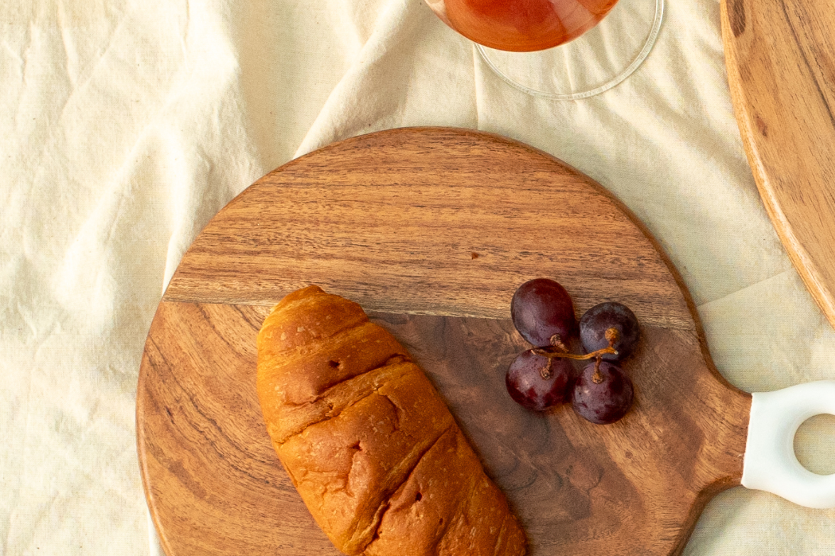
Question: Could you estimate how far the baked bread roll at (379,449) is from the camera in cm?
Answer: 54.9

Question: I'm curious how wide the purple grape at (543,312) is. (in cm)
Answer: 2.3

Question: How about the bunch of purple grapes at (567,367), does it exceed 4 centimetres across? Yes or no?
Answer: yes

Question: What's the range from the camera to the large round wooden tray at (462,333) in cm?
Answer: 58.7

